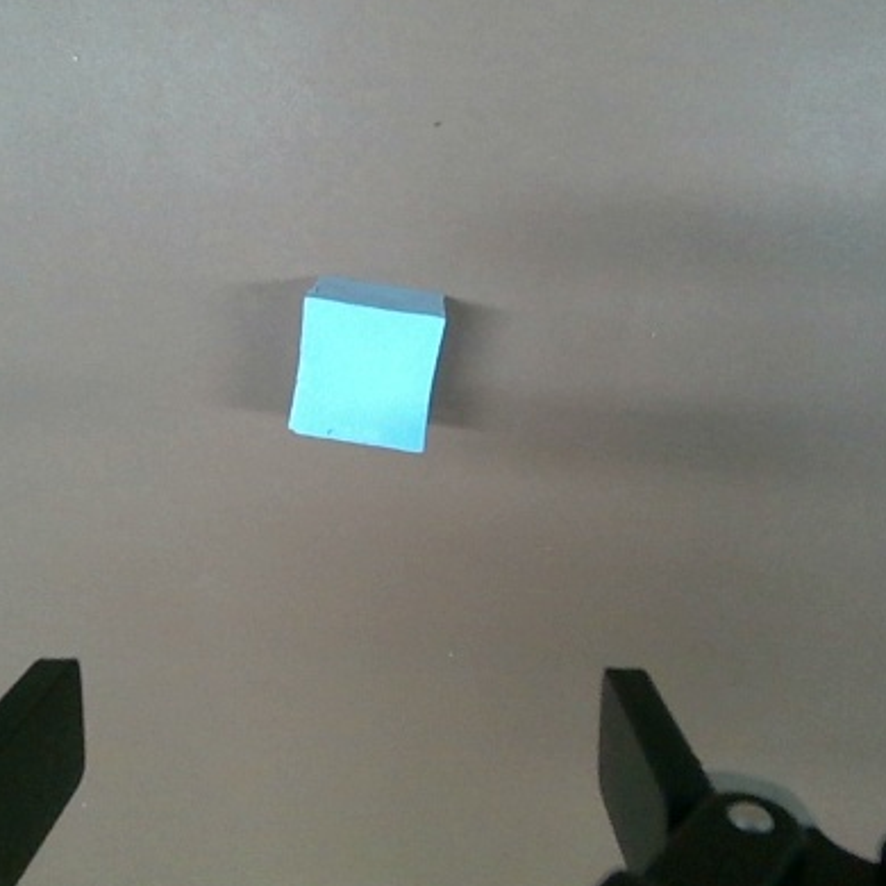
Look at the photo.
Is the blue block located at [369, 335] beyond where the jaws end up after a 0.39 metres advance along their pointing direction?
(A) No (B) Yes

A

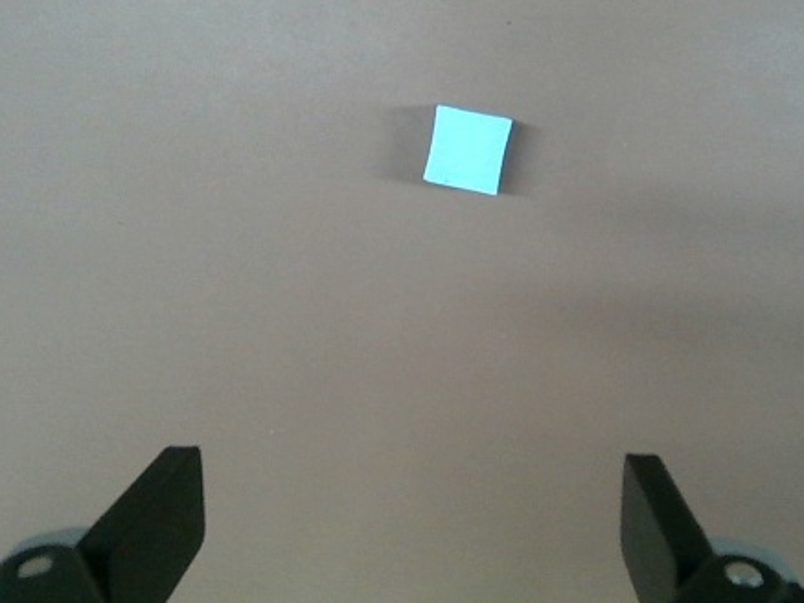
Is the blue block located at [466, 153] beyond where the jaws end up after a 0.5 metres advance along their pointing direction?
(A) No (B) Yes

A

